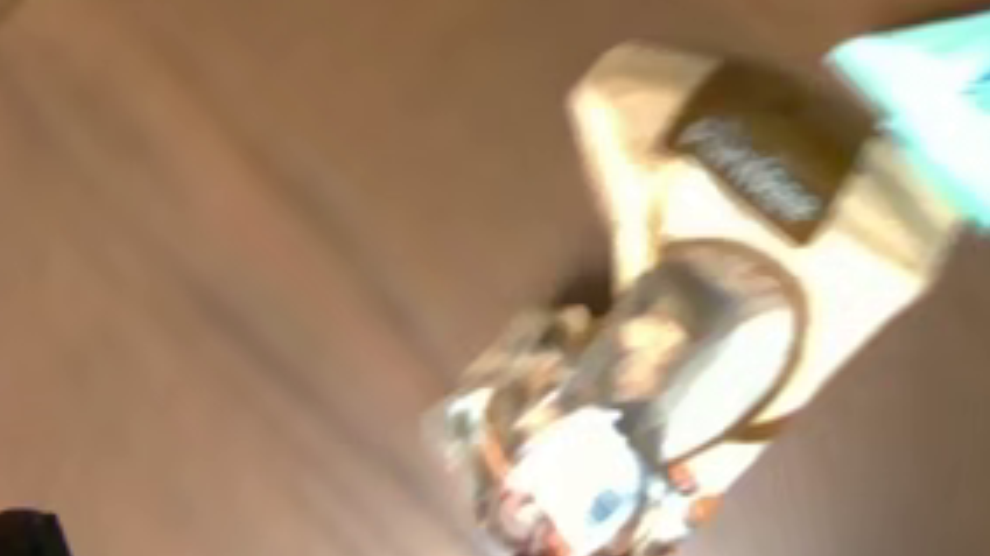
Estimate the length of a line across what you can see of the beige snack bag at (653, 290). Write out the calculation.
Real span ≈ 20.5 cm
Endpoints: (469, 488), (832, 99)
Span in the image = √((832 - 469)² + (488 - 99)²) = 532 px
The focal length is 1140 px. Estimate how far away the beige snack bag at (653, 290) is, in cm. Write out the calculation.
Distance = focal length × real span / span in the image = 1140 × 20.5 / 532 = 43.9 cm
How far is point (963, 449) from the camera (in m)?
0.43
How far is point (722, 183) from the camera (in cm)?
41.4
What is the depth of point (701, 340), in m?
0.42
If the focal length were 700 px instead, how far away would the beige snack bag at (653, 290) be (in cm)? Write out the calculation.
Distance = focal length × real span / span in the image = 700 × 20.5 / 532 = 27.0 cm
